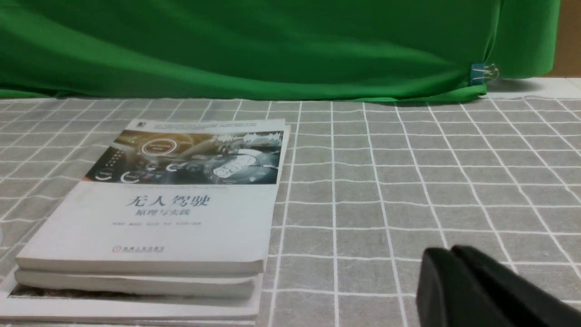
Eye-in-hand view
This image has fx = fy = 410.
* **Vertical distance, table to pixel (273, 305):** 0 mm.
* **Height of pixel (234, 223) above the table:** 29 mm.
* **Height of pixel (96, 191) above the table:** 32 mm.
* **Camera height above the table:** 249 mm.
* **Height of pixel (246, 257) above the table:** 29 mm.
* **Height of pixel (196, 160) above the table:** 31 mm.
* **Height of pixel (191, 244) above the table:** 29 mm.
